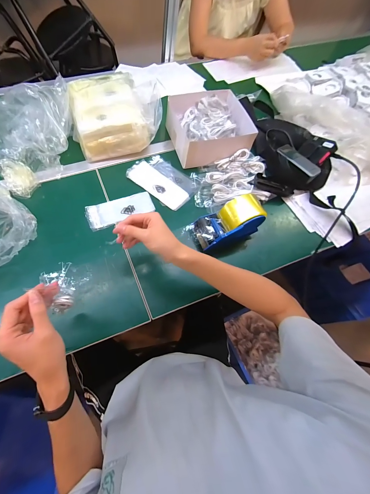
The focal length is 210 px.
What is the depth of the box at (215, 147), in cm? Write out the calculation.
Edges: (170, 138), (244, 109)
Real size ≈ 24.1 cm
Size in pixels = √((244 − 170)² + (138 − 109)²) = 79 px
Depth = focal length × real size ÷ size in pixels = 210 × 24.1 ÷ 79 = 64.1 cm
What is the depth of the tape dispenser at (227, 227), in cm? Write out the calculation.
Edges: (195, 244), (261, 205)
Real size ≈ 17.9 cm
Size in pixels = √((261 − 195)² + (244 − 205)²) = 77 px
Depth = focal length × real size ÷ size in pixels = 210 × 17.9 ÷ 77 = 48.8 cm
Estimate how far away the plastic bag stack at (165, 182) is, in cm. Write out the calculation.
Edges: (136, 162), (188, 200)
Real size ≈ 18.4 cm
Size in pixels = √((188 − 136)² + (200 − 162)²) = 64 px
Depth = focal length × real size ÷ size in pixels = 210 × 18.4 ÷ 64 = 60.4 cm
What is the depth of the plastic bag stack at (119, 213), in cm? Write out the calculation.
Edges: (87, 220), (152, 203)
Real size ≈ 17.8 cm
Size in pixels = √((152 − 87)² + (220 − 203)²) = 67 px
Depth = focal length × real size ÷ size in pixels = 210 × 17.8 ÷ 67 = 55.8 cm
